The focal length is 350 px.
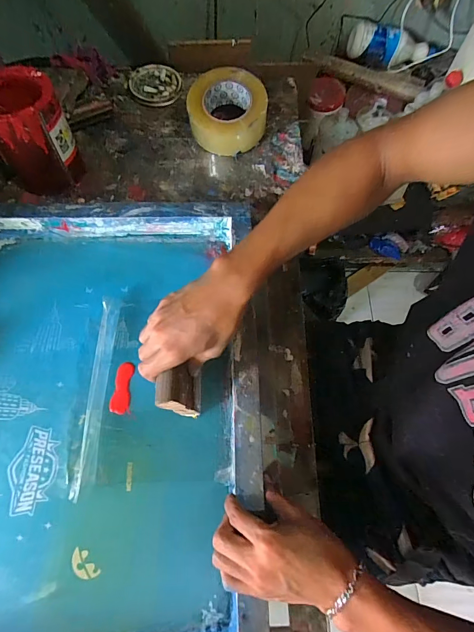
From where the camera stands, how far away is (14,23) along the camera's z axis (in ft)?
2.937

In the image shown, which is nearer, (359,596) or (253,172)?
(359,596)

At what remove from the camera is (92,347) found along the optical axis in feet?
1.562

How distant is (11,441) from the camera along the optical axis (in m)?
0.428

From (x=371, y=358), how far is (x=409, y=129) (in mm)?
284

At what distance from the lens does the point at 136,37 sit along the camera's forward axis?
0.949 meters

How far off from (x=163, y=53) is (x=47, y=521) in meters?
1.131

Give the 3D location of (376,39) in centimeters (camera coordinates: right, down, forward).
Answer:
(33.7, -66.8, 85.6)

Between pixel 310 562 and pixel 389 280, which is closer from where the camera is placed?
pixel 310 562

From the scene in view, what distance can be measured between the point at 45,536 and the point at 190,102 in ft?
2.087

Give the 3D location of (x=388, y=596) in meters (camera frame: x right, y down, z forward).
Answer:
(0.130, 0.240, 0.302)

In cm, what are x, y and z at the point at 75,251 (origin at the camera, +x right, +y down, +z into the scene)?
(-24.3, -9.8, 53.5)

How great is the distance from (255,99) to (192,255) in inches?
10.86

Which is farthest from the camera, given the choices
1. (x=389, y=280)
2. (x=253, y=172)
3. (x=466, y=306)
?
(x=389, y=280)

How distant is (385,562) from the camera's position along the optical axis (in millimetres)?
407

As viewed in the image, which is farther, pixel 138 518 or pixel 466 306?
pixel 138 518

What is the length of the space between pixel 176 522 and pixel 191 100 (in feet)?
2.020

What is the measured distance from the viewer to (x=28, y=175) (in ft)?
1.821

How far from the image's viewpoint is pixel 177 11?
0.889 metres

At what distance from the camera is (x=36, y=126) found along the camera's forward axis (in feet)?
1.576

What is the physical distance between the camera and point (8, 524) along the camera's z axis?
15.48 inches

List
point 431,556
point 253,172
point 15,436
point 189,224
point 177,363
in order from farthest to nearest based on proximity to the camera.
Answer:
point 253,172 → point 189,224 → point 15,436 → point 431,556 → point 177,363

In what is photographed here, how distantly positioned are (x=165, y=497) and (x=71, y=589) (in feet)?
0.408
